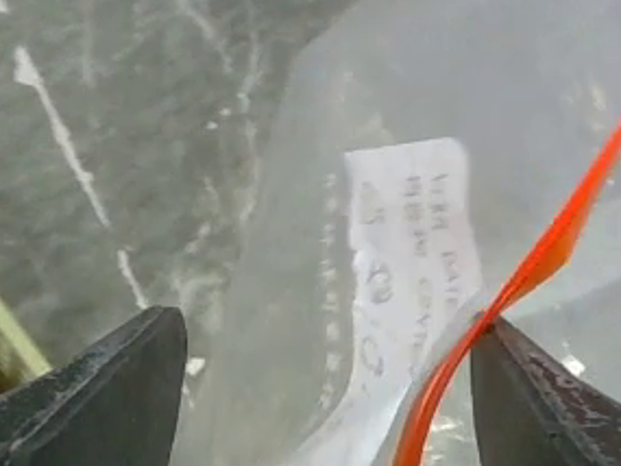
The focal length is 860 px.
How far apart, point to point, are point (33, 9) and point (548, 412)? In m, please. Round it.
0.39
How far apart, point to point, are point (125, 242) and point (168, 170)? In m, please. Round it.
0.04
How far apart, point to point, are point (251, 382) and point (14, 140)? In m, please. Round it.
0.16
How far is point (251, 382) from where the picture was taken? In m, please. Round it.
0.40
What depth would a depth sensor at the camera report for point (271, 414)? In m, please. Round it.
0.40
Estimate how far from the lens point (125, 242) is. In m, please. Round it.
0.40
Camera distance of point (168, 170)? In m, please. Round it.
0.42
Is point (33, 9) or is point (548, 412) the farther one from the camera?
point (33, 9)
